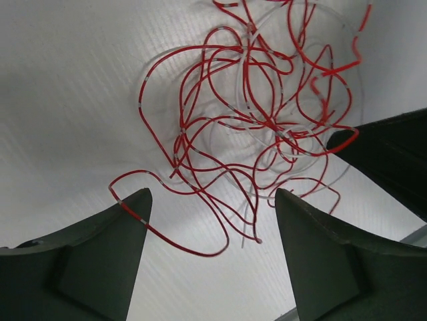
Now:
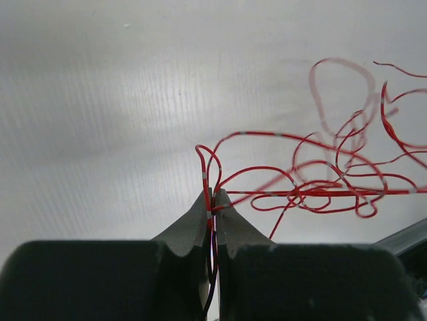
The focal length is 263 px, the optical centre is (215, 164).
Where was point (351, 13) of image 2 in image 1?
out of view
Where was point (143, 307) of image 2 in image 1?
on the gripper
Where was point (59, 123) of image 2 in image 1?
out of view
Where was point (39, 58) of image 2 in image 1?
out of view
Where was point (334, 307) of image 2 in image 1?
on the gripper
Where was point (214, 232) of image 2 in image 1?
on the gripper
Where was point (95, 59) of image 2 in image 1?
out of view
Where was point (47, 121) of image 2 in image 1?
out of view
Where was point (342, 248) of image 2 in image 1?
on the gripper
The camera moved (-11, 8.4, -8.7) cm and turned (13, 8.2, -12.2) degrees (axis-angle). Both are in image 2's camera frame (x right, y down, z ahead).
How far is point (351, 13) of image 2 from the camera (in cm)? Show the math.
Same point in image 1: out of view, so can't triangulate
Depth ≈ 25.3 cm
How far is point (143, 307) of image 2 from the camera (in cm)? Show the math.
Same point in image 1: it moves with the camera, so can't triangulate
Depth ≈ 2.9 cm
